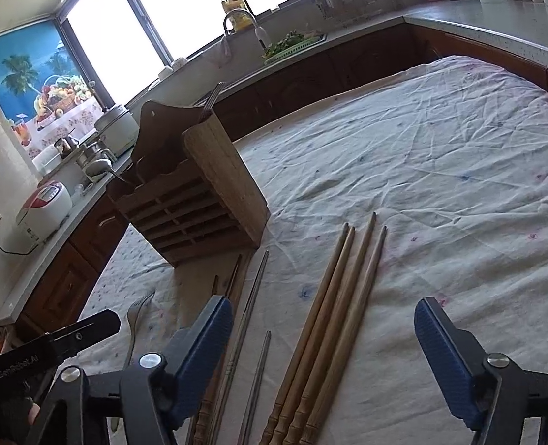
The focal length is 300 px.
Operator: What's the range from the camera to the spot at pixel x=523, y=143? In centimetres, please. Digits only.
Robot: 21.1
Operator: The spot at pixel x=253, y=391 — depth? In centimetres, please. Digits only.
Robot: 19.0
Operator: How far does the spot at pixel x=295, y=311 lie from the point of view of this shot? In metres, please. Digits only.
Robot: 0.225
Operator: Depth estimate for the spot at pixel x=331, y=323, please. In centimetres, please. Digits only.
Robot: 19.9
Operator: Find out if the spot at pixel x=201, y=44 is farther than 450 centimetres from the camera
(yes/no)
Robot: No
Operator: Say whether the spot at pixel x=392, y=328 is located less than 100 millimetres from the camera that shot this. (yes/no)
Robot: No
